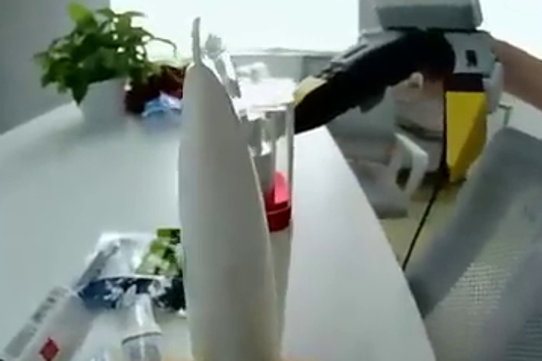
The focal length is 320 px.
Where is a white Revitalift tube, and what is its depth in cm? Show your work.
Position in the image: (230, 283)
Edge pixels: (184, 251), (268, 244)
Apparent size = √((268 − 184)² + (251 − 244)²) = 84 px
True size ≈ 2.3 cm
Depth = focal length × true size ÷ apparent size = 320 × 2.3 ÷ 84 = 8.8 cm
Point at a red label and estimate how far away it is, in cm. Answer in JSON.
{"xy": [49, 351], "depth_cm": 19.0}
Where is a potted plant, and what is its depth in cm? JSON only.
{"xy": [98, 59], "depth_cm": 67.9}
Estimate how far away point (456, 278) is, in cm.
21.4
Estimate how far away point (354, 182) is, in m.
0.426
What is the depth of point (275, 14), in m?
1.747
